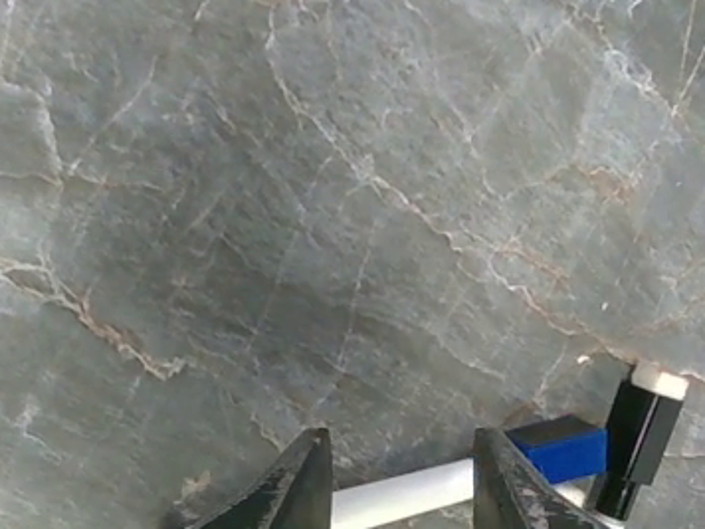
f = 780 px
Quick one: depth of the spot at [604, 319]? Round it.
Approximately 19 centimetres.

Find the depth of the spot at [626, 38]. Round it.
Approximately 18 centimetres.

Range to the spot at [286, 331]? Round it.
Approximately 16 centimetres.

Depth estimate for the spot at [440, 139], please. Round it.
Approximately 17 centimetres.

